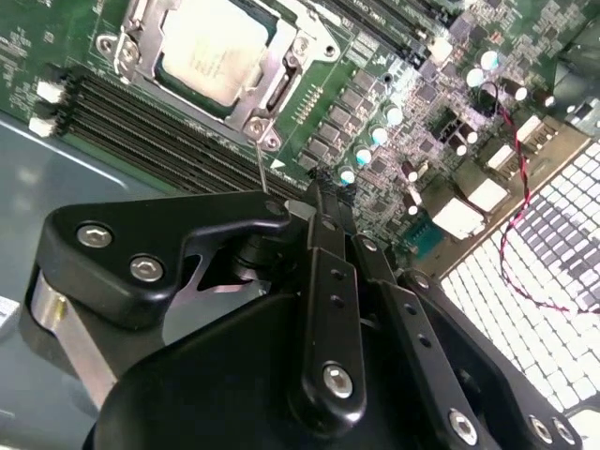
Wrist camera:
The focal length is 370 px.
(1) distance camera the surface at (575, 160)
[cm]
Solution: 17 cm
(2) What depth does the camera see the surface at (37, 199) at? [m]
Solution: 0.18 m
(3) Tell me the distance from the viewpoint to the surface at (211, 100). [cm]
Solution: 19 cm
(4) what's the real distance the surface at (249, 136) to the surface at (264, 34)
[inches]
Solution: 2 in
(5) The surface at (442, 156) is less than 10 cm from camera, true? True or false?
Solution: false
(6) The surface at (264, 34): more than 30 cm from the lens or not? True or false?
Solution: false
